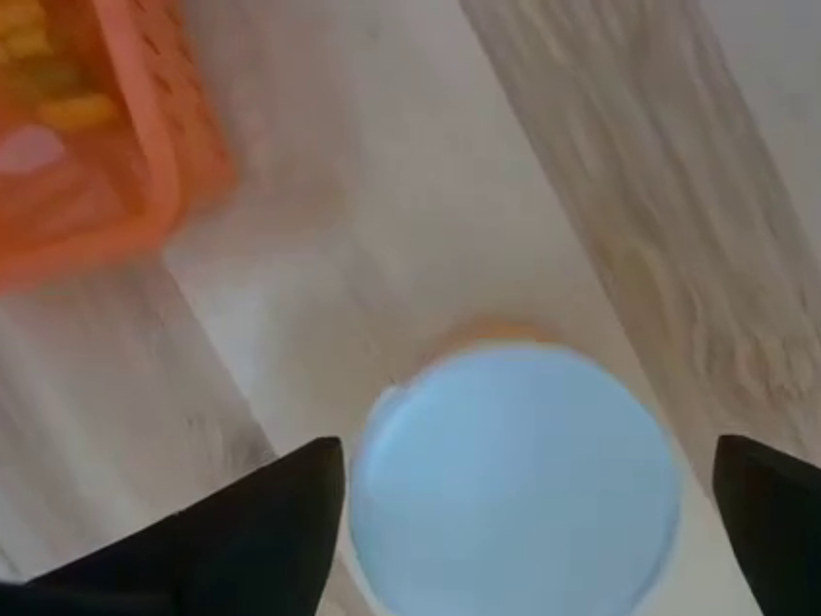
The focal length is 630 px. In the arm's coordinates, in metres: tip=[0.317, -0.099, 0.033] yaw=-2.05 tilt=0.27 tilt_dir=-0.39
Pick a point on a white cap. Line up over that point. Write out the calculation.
White cap: pixel (513, 494)
Spot straight below the gripper: (536, 465)
Error right in the image: about -0.005 m
Error up in the image: about 0.003 m
Image right, in the arm's axes = (cos(yaw), sin(yaw)) = (cos(-2.05), sin(-2.05)) = (-0.461, -0.887)
Image up, in the arm's axes = (-sin(yaw), cos(yaw)) = (0.887, -0.461)
Move = error right * image right + error up * image up = -0.005 * (-0.461, -0.887) + 0.003 * (0.887, -0.461) = (0.005, 0.003) m
Goal = tip + move = (0.317, -0.099) + (0.005, 0.003) = (0.322, -0.096) m
Distance to move = sqrt(0.005^2 + 0.003^2) = 0.006 m
Lined up already (within 0.02 m)? 0.006 < 0.02, so yes
